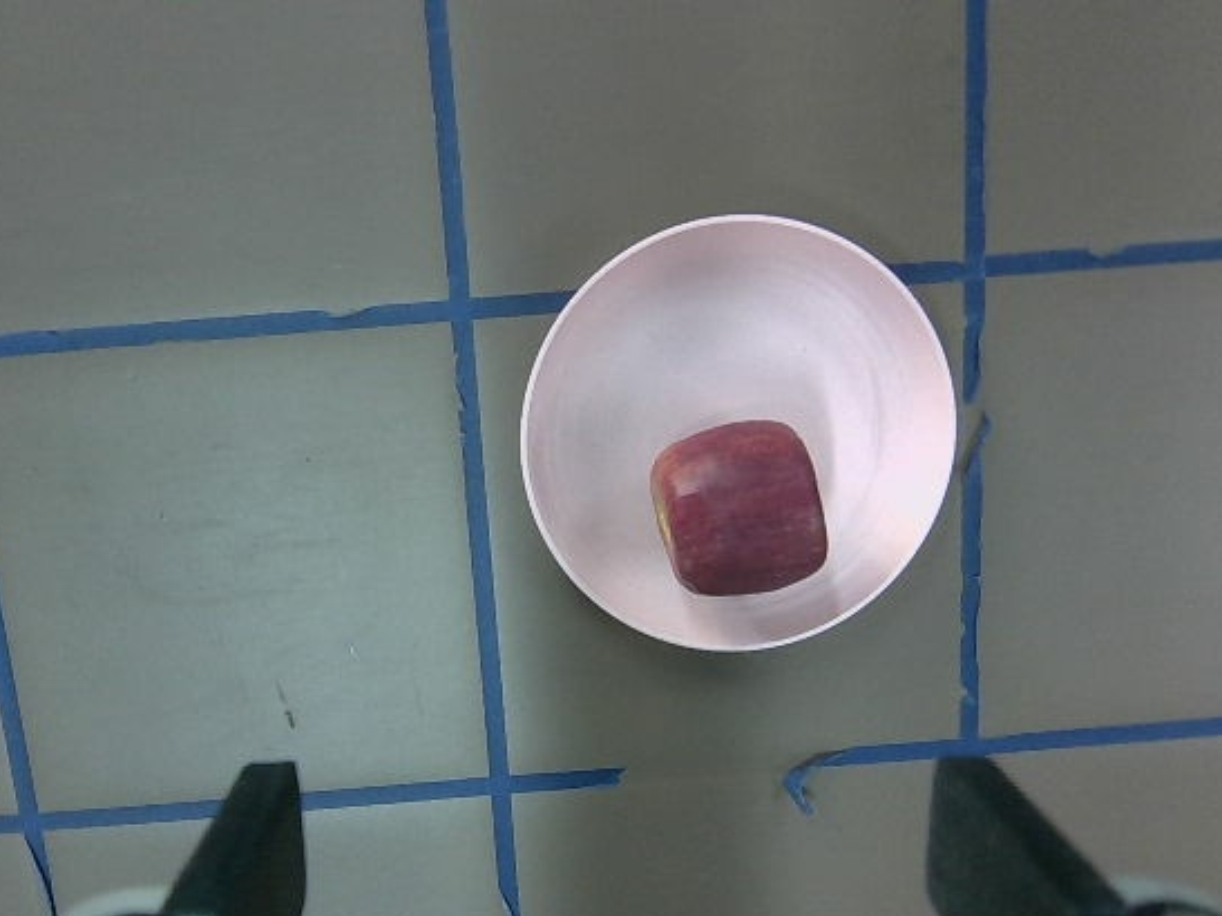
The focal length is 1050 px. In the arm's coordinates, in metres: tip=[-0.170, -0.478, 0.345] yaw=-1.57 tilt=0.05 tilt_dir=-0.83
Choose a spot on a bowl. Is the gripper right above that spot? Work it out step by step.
Bowl: at (727, 318)
Where the gripper would land: (553, 496)
Error right in the picture ≈ 0.081 m
Error up in the picture ≈ 0.079 m
Picture right, in the arm's axes = (cos(yaw), sin(yaw)) = (cos(-1.57), sin(-1.57)) = (0.001, -1.000)
Picture up, in the arm's axes = (-sin(yaw), cos(yaw)) = (1.000, 0.001)
Move = error right × picture right + error up × picture up = 0.081 × (0.001, -1.000) + 0.079 × (1.000, 0.001) = (0.079, -0.081) m
Target = tip + move = (-0.170, -0.478) + (0.079, -0.081) = (-0.091, -0.559) m
Distance to move = √(0.079² + (-0.081)²) = 0.113 m
Lined up (within 0.02 m)? 0.113 ≥ 0.02, so no
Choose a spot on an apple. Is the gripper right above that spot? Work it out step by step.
Apple: at (736, 485)
Where the gripper would land: (553, 496)
Error right in the picture ≈ 0.072 m
Error up in the picture ≈ 0.011 m
Picture right, in the arm's axes = (cos(yaw), sin(yaw)) = (cos(-1.57), sin(-1.57)) = (0.001, -1.000)
Picture up, in the arm's axes = (-sin(yaw), cos(yaw)) = (1.000, 0.001)
Move = error right × picture right + error up × picture up = 0.072 × (0.001, -1.000) + 0.011 × (1.000, 0.001) = (0.011, -0.072) m
Target = tip + move = (-0.170, -0.478) + (0.011, -0.072) = (-0.159, -0.550) m
Distance to move = √(0.011² + (-0.072)²) = 0.073 m
Lined up (within 0.02 m)? 0.073 ≥ 0.02, so no
